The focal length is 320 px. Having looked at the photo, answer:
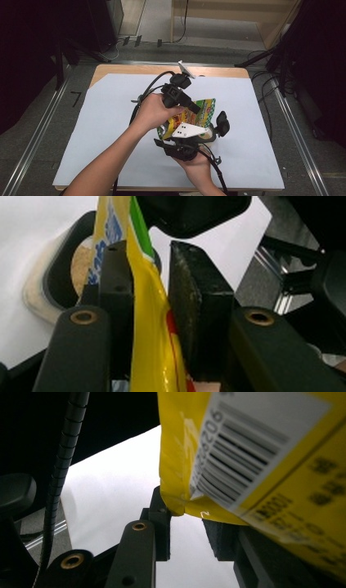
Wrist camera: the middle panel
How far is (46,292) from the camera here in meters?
0.20

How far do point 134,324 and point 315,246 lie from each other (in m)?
1.68

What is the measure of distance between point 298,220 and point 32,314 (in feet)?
5.20

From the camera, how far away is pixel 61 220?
0.919ft

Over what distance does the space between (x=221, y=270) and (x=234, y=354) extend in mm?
325

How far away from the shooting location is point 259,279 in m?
1.53

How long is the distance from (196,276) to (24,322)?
0.21 metres

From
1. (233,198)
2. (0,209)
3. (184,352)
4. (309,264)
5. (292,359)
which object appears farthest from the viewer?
(309,264)

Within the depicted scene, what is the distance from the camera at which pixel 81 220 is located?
0.683 ft

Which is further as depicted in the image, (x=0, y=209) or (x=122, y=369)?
(x=0, y=209)

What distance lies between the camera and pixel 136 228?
0.358 feet

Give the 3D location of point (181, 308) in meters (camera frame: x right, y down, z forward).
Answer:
(0.002, 0.004, 0.093)

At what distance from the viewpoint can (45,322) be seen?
0.864 ft

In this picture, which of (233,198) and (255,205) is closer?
(233,198)

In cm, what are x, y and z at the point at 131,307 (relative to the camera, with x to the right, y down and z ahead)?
(-1.1, 0.3, 8.3)

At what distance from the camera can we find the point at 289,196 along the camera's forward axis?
1458 millimetres

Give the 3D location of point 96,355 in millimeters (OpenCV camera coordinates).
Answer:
(-15, 12, 63)

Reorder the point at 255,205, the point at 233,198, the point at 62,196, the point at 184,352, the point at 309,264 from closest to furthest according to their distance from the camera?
the point at 184,352 → the point at 233,198 → the point at 62,196 → the point at 255,205 → the point at 309,264

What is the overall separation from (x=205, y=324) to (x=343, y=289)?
37.9 cm

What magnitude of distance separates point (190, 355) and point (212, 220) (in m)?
0.14

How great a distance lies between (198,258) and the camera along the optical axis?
9.8cm

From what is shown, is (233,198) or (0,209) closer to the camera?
(233,198)

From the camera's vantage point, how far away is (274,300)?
1584mm
